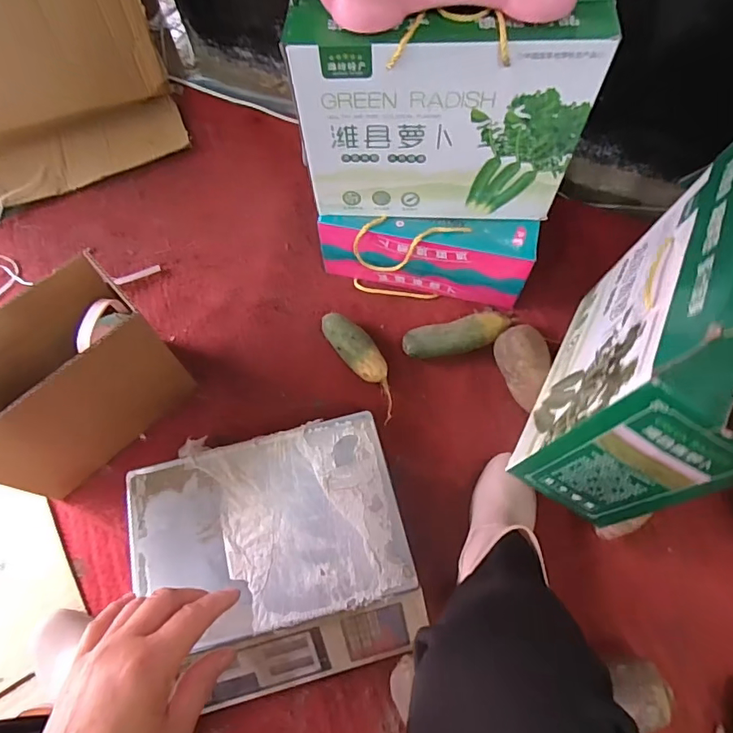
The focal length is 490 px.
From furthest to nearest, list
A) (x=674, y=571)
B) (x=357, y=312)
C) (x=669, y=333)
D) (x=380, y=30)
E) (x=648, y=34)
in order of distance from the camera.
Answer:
(x=648, y=34) > (x=357, y=312) > (x=674, y=571) > (x=380, y=30) > (x=669, y=333)

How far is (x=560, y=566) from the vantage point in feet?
2.221

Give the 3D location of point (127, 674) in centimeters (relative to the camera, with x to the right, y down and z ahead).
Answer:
(-12.1, 15.6, 24.7)

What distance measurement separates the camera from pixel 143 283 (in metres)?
0.903

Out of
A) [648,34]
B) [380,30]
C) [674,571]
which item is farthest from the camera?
[648,34]

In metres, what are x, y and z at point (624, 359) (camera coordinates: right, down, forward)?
(0.251, -0.007, 0.476)

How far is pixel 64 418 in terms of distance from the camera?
0.622 metres

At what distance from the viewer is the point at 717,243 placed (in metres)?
0.434

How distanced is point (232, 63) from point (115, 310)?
2.309 feet

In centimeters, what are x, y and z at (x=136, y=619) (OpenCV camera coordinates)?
(-13.3, 14.6, 28.2)

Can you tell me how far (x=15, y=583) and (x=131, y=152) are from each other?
812mm

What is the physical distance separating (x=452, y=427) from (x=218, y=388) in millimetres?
382

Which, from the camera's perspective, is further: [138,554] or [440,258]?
[440,258]

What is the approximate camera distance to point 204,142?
3.431 feet

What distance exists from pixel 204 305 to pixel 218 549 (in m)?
0.446

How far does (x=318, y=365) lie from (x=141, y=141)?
63.6 cm

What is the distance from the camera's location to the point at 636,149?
1069 mm

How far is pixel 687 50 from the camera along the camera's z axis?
0.927 metres

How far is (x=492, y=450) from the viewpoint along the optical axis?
2.434 feet

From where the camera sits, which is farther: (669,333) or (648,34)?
(648,34)

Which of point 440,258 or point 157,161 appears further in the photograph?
point 157,161

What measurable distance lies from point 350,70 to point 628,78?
0.793 meters

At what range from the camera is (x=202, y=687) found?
0.283 meters
